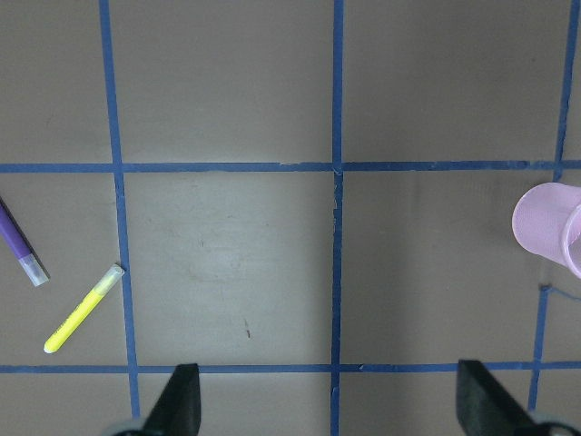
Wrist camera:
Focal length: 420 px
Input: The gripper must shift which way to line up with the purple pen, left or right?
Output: left
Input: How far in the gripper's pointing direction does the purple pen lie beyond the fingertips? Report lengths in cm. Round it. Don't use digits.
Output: thirty-one centimetres
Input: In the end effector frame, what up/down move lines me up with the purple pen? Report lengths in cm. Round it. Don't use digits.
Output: up: one centimetre
